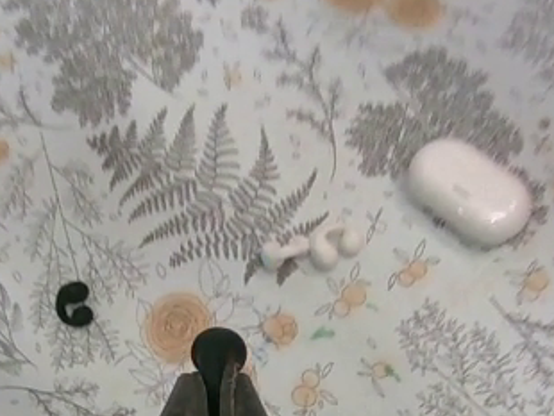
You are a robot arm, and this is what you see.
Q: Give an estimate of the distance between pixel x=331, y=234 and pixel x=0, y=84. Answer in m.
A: Around 0.247m
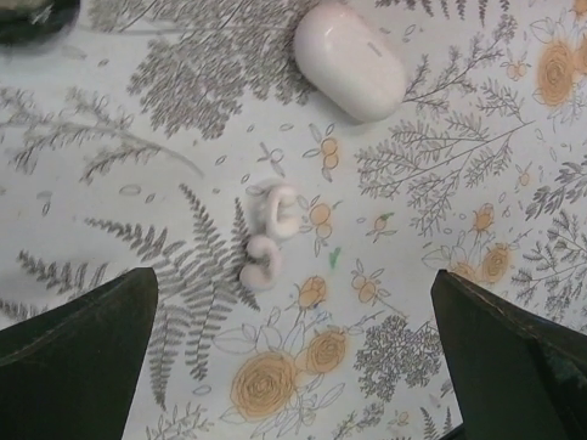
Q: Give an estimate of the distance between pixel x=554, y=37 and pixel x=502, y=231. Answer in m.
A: Around 0.140m
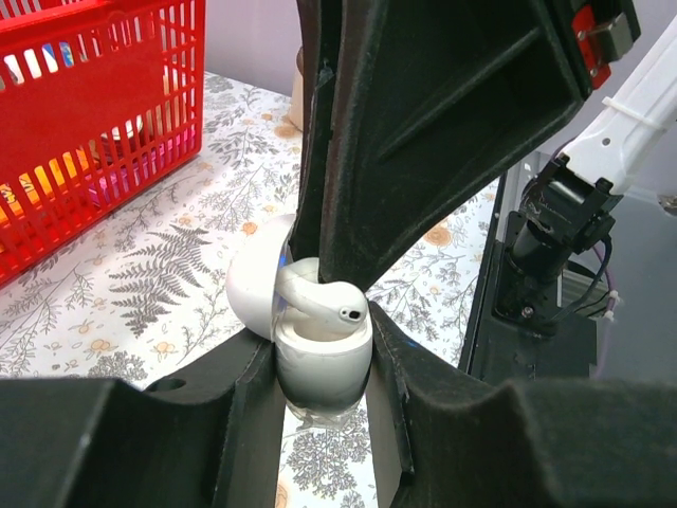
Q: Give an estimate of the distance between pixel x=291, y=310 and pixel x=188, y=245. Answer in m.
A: Around 0.416m
